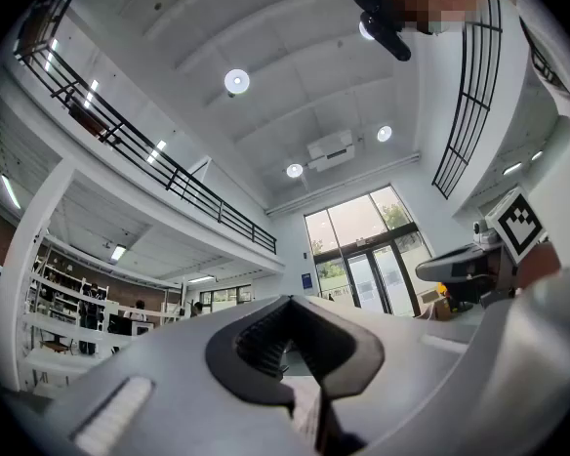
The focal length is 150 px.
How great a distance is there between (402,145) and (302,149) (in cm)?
429.5

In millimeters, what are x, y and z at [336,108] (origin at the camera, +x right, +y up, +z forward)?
(1660, 3920, 3866)

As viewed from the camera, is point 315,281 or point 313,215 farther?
point 313,215

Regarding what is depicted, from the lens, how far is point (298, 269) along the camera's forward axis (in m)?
4.923

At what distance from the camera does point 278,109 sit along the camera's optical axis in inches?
151.76

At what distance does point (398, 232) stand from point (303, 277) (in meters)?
3.526

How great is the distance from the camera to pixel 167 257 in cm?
347.1

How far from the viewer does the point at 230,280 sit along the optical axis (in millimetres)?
5950

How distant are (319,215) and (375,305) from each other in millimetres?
3688

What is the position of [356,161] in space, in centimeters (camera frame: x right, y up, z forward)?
(303.6, 282.4, 552.9)

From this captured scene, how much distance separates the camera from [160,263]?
12.379 feet

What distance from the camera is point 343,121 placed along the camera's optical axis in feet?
13.827

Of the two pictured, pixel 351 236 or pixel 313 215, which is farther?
pixel 313 215

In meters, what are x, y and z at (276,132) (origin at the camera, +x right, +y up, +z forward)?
(-0.296, 3.218, 4.417)

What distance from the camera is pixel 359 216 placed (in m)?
4.991

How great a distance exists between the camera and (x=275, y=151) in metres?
4.999

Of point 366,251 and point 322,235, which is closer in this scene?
point 366,251

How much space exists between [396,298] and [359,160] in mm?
5351

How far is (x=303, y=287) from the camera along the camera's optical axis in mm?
4556

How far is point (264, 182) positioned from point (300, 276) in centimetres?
407.3

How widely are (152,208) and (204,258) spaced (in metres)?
2.358
